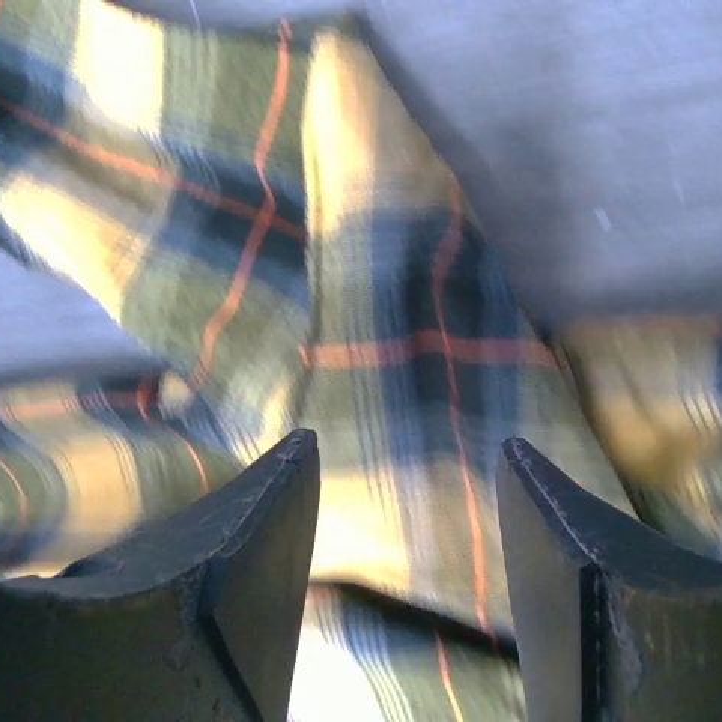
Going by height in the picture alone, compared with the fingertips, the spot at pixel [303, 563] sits lower.
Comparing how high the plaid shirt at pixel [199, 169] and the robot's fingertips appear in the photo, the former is higher.
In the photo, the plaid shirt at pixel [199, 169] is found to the left of the gripper.
